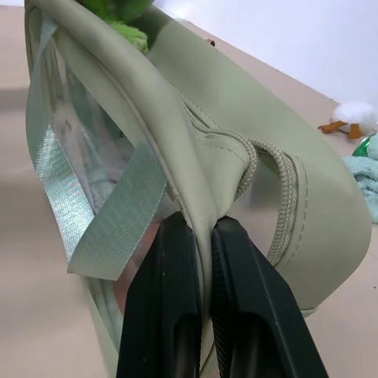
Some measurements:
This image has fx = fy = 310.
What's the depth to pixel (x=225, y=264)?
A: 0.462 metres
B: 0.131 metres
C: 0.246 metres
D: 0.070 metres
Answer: D
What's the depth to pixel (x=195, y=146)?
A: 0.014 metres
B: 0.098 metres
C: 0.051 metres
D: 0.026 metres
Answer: B
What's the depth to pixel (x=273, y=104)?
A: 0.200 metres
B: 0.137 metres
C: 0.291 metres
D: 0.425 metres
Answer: B
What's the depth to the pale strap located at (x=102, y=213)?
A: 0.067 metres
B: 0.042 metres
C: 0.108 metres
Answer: C
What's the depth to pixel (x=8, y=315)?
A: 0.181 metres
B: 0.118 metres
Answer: A
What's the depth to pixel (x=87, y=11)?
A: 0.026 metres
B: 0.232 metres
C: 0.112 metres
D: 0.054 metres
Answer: C
